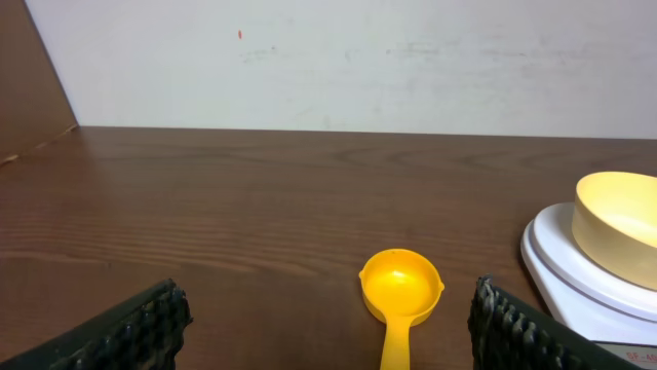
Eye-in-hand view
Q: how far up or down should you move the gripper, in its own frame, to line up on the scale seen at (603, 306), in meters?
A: down: 0.127 meters
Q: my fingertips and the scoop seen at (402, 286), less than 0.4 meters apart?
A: yes
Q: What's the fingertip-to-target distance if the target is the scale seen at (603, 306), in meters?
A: 0.276 meters
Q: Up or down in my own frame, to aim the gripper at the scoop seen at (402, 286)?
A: down
